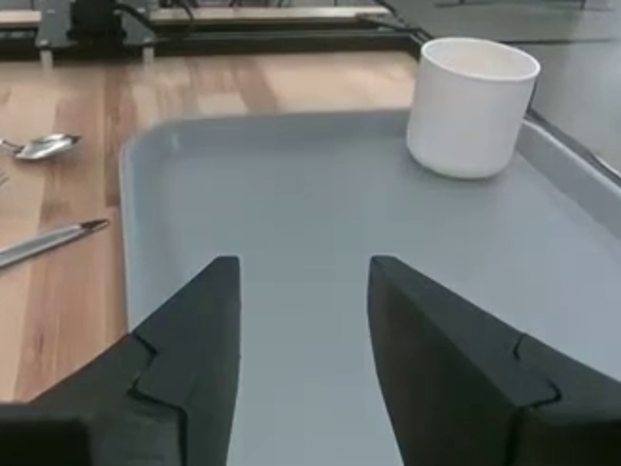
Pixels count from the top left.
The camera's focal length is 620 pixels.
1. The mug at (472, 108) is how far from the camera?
0.443m
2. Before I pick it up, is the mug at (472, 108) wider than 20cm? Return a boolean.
False
